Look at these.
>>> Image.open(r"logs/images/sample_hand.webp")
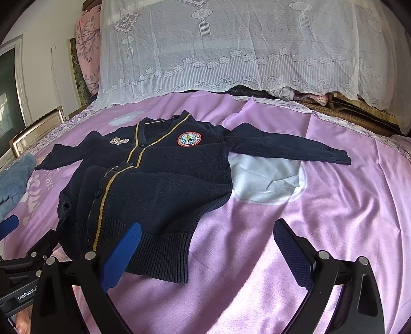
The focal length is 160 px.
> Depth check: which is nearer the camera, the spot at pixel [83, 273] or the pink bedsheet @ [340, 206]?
That's the spot at pixel [83, 273].
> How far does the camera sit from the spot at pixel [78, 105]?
Estimated at 122.7 cm.
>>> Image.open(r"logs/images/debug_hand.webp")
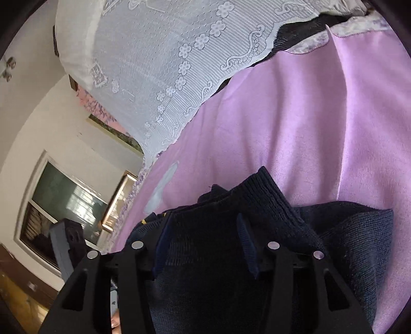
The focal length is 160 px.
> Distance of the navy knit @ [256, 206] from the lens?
That's 10.6 cm.
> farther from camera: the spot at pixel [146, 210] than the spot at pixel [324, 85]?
Yes
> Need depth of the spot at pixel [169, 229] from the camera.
Approximately 10.3 cm.
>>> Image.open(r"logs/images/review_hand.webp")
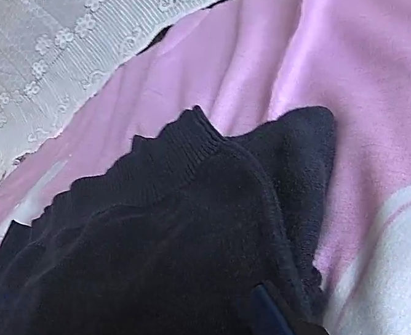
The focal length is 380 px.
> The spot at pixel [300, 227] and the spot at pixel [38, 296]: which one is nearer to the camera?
That would be the spot at pixel [300, 227].
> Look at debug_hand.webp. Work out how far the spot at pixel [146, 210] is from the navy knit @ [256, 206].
approx 35.0 cm
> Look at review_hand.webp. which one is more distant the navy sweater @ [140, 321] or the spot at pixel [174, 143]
The spot at pixel [174, 143], I'd say.
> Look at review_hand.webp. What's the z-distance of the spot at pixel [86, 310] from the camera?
Approximately 17.3 cm.
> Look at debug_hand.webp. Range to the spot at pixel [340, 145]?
I'd say 8.2 cm.
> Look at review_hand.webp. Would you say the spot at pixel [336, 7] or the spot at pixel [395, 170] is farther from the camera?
The spot at pixel [336, 7] lies farther out.
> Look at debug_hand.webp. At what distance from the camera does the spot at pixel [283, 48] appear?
It's 24.6 cm away.
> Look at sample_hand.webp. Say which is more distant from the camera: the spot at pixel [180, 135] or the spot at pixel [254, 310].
The spot at pixel [180, 135] is further away.
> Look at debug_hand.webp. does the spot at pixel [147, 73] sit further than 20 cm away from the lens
Yes
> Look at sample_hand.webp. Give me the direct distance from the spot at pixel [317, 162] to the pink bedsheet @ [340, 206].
I get 12.3 cm.
